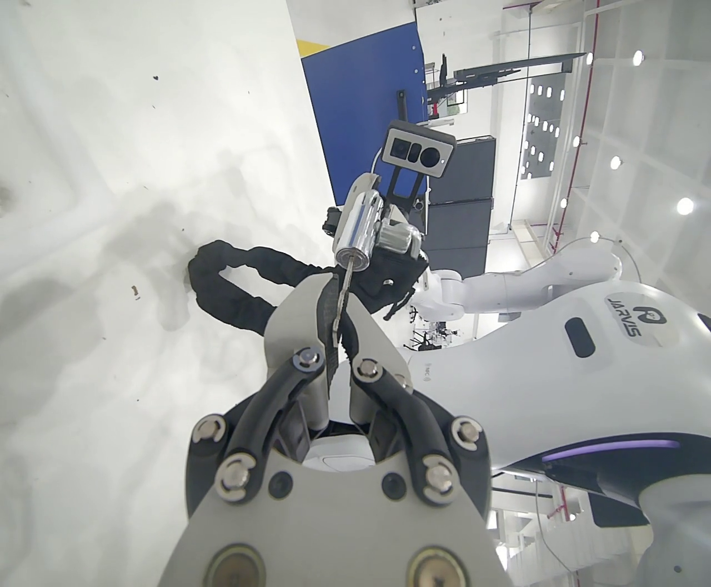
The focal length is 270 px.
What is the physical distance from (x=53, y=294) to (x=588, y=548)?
604.7cm

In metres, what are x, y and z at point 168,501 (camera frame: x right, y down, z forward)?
(-0.159, 0.188, 0.231)

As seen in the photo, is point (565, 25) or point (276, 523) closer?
point (276, 523)

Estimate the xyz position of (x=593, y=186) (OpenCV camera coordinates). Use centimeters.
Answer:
(487.2, -213.8, 478.8)

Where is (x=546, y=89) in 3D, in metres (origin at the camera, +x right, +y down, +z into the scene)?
(3.884, -3.909, 4.621)

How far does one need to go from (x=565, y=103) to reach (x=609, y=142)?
1.188 meters

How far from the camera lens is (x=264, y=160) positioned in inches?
15.22

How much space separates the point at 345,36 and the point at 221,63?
3.070 metres

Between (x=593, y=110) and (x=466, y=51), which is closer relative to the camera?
(x=593, y=110)

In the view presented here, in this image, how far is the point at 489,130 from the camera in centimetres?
515.7

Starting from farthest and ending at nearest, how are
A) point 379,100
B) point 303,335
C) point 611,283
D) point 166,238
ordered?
point 379,100, point 611,283, point 166,238, point 303,335

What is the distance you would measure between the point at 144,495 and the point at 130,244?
0.211 m

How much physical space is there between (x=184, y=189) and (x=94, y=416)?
0.211m

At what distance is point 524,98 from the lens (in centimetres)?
474.7

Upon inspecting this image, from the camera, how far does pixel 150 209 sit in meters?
0.227

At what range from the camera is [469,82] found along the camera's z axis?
6.923 feet

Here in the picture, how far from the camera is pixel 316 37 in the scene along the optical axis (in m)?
1.945

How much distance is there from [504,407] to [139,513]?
419mm

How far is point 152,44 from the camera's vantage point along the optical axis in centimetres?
22.1

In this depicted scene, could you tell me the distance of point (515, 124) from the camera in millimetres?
5001

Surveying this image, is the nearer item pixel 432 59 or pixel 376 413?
pixel 376 413

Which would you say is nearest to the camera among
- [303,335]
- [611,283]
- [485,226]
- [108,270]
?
[303,335]

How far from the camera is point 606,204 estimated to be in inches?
179.78
